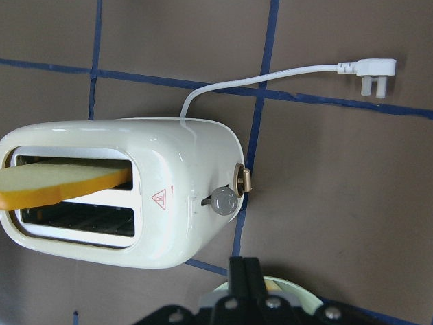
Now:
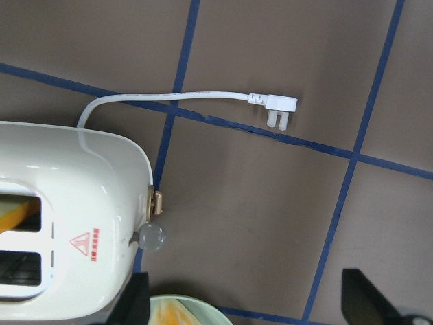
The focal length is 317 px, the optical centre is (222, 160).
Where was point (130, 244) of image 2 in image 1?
[204, 205]
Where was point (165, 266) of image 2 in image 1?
[263, 249]
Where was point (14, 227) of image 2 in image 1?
[114, 187]
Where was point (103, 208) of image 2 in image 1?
[176, 168]
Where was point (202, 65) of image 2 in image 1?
[287, 44]
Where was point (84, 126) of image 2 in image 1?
[185, 116]
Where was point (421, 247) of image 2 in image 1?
out of view
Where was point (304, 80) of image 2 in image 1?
[406, 39]
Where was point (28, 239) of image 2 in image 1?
[124, 196]
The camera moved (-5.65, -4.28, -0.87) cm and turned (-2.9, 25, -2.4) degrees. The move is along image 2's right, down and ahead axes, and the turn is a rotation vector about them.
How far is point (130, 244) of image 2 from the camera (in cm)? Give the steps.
Match in image 1: (204, 205)
Lens distortion: small
Corrected for the turn = (204, 205) rotated by (2.9, -25, 2.4) degrees = (50, 189)
Parallax in x = 50 - 130 = -80 px
Pixels from centre = 50 - 222 = -172 px
Depth = (focal length * move right - pixels from centre * move ahead) / parallax = (317 * (-5.65) - (-172) * (-0.87)) / (-80) = (-1791.05 - 149.64) / (-80) = -1940.69 / (-80) = 24.3 cm
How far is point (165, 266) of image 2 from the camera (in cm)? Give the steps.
Match in image 1: (263, 249)
Lens distortion: small
Corrected for the turn = (263, 249) rotated by (2.9, -25, 2.4) degrees = (118, 234)
Parallax in x = 118 - 165 = -47 px
Pixels from centre = 118 - 222 = -104 px
Depth = (focal length * move right - pixels from centre * move ahead) / parallax = (317 * (-5.65) - (-104) * (-0.87)) / (-47) = (-1791.05 - 90.48) / (-47) = -1881.53 / (-47) = 40.0 cm
